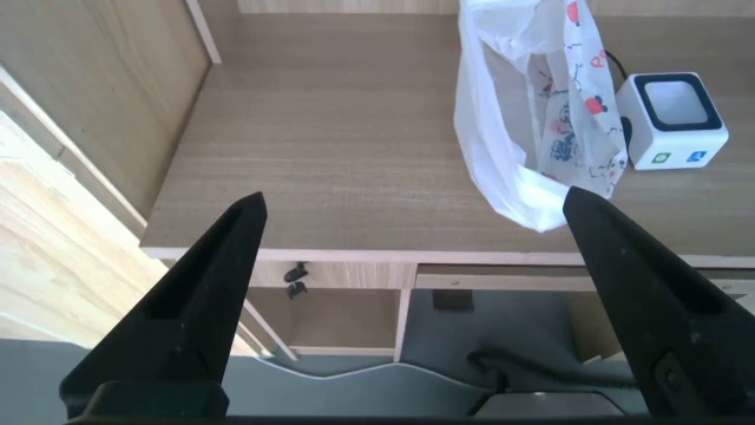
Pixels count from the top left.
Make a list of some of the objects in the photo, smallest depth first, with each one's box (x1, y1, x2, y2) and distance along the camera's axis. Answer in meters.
- white plastic bag: [454, 0, 626, 231]; 0.527 m
- black cable: [467, 347, 638, 390]; 1.041 m

